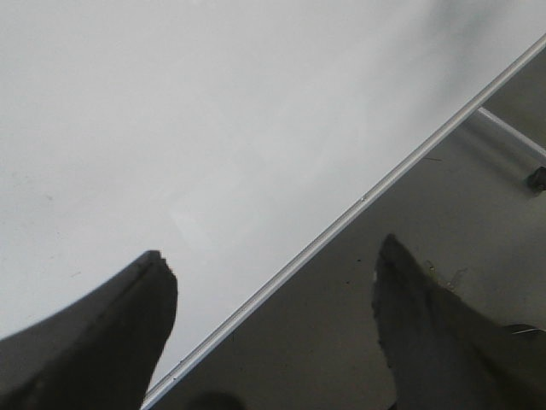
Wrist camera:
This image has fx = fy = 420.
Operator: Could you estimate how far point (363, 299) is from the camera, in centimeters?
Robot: 111.3 cm
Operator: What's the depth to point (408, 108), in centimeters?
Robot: 46.9 cm
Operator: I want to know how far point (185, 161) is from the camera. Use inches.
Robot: 13.9 in
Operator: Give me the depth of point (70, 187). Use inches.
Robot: 12.4 in
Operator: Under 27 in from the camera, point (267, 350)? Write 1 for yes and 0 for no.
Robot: 0
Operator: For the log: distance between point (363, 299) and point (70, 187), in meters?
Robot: 0.938 m
